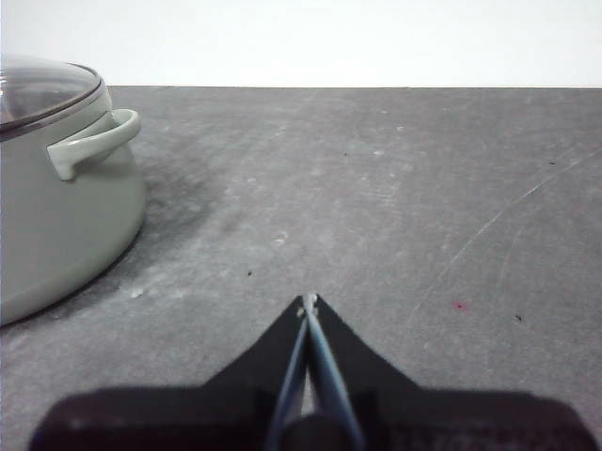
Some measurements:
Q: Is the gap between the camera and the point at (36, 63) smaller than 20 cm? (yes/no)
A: No.
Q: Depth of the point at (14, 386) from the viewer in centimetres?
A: Looks like 26.2 cm.
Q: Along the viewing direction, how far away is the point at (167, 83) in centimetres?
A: Its depth is about 86.9 cm.
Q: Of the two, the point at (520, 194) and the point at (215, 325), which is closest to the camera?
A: Closer: the point at (215, 325)
